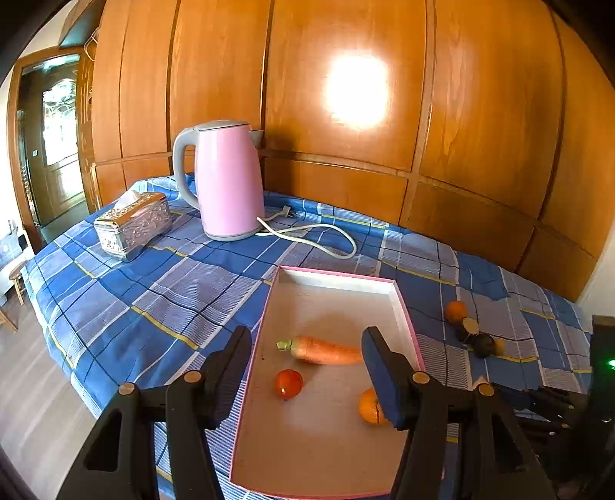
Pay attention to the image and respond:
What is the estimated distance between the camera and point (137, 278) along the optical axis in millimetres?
361

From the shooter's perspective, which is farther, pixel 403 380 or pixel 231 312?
pixel 231 312

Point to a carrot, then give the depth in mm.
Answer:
[324, 350], 246 mm

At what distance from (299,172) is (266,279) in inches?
12.70

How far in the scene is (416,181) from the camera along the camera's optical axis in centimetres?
48.9

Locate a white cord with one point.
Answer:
[346,256]

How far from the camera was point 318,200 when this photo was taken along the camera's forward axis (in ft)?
1.940

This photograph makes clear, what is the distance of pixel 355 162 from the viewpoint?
513mm

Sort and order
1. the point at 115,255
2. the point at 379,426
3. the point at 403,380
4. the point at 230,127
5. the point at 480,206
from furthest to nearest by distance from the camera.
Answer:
the point at 480,206 → the point at 115,255 → the point at 230,127 → the point at 379,426 → the point at 403,380

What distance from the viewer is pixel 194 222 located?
54.8cm

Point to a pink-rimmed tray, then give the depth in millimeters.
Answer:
(337, 275), 361 millimeters

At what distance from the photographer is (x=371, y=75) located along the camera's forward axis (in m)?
0.382

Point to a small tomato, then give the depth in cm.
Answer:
[288,384], 21.3 cm

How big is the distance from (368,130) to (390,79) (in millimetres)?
142

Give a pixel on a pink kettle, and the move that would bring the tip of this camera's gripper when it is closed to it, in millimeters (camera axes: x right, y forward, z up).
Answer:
(227,181), offset (-149, 285, 200)

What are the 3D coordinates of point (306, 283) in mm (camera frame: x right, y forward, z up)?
(1, 370, -25)

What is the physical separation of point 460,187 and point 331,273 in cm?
39.0

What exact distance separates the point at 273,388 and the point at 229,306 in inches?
5.72

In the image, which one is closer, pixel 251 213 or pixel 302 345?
pixel 302 345

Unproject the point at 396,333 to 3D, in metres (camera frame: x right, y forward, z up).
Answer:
(0.127, 0.305, -0.093)

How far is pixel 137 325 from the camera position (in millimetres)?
273

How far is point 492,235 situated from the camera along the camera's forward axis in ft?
1.528

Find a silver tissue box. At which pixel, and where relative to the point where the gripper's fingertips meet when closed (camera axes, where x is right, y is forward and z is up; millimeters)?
(133, 224), offset (-364, 266, 126)
